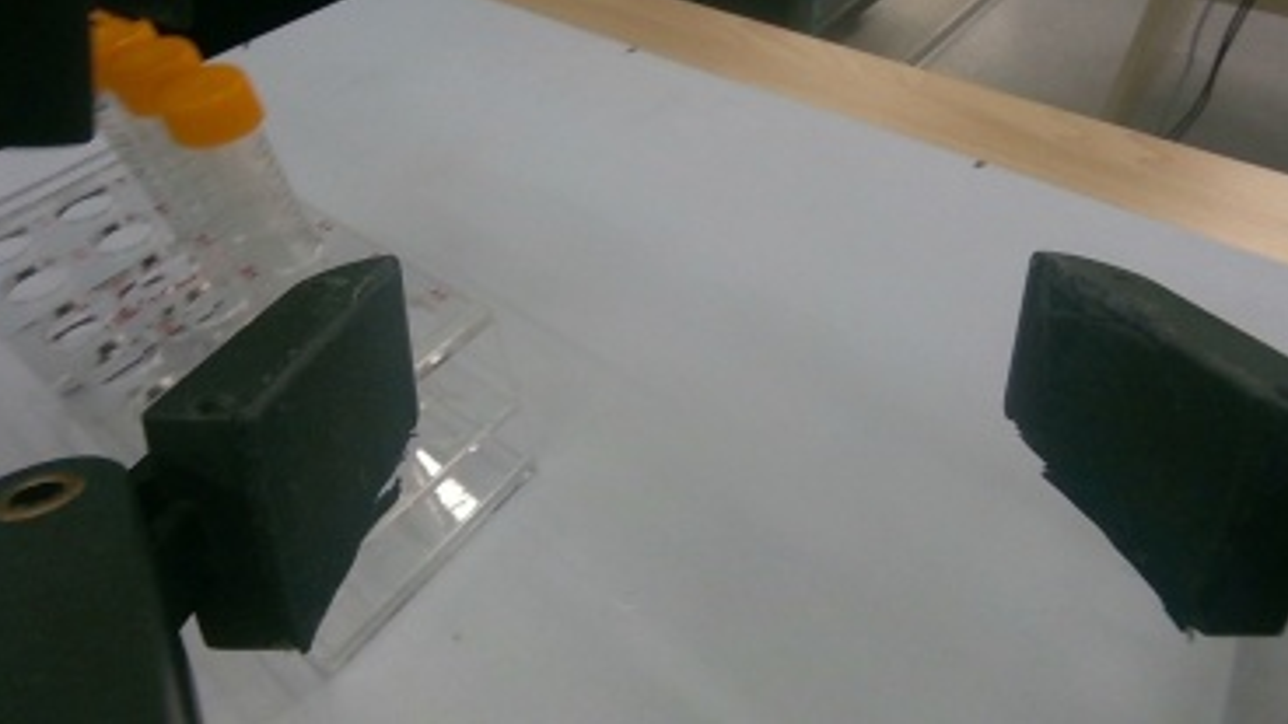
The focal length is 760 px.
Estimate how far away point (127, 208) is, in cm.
23.0
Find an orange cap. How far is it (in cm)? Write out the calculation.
Position in the image: (211, 110)
Edges: (168, 128), (249, 87)
Span in the image = sqrt((249 - 168)**2 + (128 - 87)**2) = 91 px
Physical span ~ 2.0 cm
Depth = focal length * physical span / span in the image = 760 * 2.0 / 91 = 16.7 cm
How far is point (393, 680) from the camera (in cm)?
19.4
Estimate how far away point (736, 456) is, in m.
0.24
